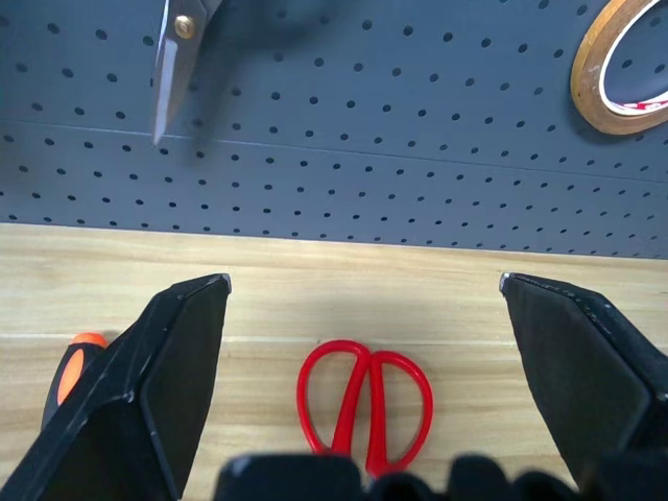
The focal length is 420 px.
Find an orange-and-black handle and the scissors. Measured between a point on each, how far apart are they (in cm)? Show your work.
Orange-and-black handle: at (87, 344), depth ≈ 23.9 cm
Scissors: at (370, 362), depth ≈ 27.6 cm
Gap across the image ≈ 16.9 cm
Depth gap = 27.6 - 23.9 = 3.7 cm
Total distance = √(gap across the image² + depth gap²) = √(16.9² + 3.7²) = 17.3 cm
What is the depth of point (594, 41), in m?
0.23
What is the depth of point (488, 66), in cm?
25.1
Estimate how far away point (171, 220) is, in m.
0.33
